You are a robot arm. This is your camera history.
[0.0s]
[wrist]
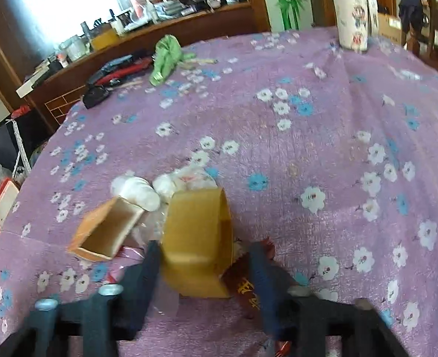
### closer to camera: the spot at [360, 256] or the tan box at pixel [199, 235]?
the tan box at pixel [199, 235]

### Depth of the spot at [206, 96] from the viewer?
13.5 inches

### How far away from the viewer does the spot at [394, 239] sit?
5.4 inches

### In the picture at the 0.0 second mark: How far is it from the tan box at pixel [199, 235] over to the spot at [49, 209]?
10.9 inches

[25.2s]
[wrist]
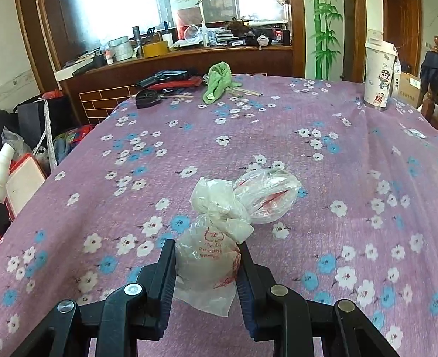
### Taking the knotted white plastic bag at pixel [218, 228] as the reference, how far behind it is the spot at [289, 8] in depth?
21.9 inches

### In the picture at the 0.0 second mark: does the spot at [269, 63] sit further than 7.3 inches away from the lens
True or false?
true

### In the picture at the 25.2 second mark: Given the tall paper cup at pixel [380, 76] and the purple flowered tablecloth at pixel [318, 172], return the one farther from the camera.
the tall paper cup

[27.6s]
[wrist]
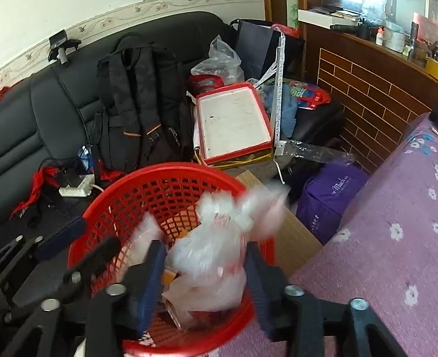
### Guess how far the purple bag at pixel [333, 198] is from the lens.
32.0 inches

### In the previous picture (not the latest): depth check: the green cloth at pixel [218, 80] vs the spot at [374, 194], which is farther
the green cloth at pixel [218, 80]

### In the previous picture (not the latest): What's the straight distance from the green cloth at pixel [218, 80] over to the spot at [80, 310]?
22.8 inches

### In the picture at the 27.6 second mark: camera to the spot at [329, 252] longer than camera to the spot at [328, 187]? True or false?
false

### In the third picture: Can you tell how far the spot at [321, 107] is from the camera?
31.7 inches

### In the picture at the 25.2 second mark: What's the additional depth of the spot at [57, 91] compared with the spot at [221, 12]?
7.0 inches

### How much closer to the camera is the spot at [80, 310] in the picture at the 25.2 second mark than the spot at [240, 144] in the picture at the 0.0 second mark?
7.5 inches

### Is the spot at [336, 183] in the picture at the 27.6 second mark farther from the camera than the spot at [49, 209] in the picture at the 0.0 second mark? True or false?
true

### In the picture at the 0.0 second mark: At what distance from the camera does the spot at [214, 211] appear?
4.8 inches

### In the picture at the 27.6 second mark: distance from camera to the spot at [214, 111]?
30.0 inches

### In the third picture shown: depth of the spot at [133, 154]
28.6 inches

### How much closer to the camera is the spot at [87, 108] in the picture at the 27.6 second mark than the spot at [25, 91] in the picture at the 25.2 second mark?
11.9 inches

